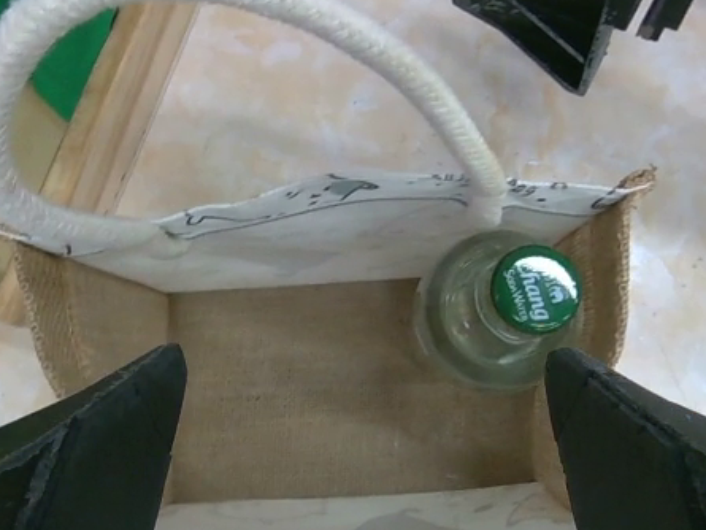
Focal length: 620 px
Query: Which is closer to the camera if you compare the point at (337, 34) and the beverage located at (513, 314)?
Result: the point at (337, 34)
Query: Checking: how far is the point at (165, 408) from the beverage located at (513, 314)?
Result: 99 mm
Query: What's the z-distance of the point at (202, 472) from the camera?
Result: 334 mm
